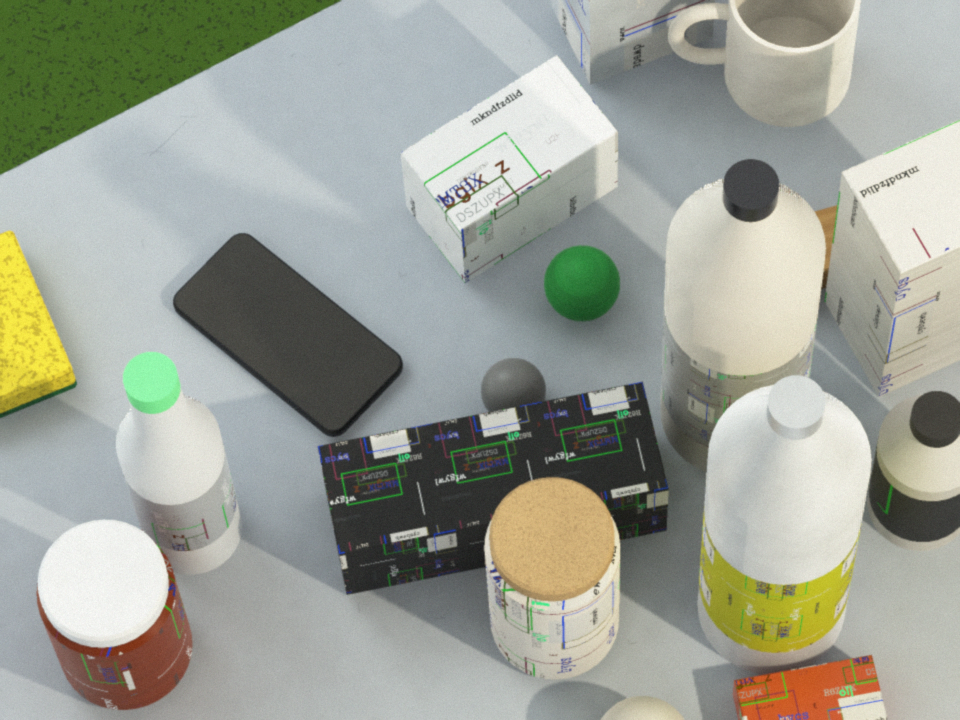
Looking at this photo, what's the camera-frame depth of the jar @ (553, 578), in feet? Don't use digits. Seven feet
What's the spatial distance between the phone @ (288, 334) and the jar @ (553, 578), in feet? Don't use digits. One foot
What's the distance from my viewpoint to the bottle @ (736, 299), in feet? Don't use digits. Seven feet
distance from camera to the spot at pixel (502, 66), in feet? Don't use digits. Eight feet
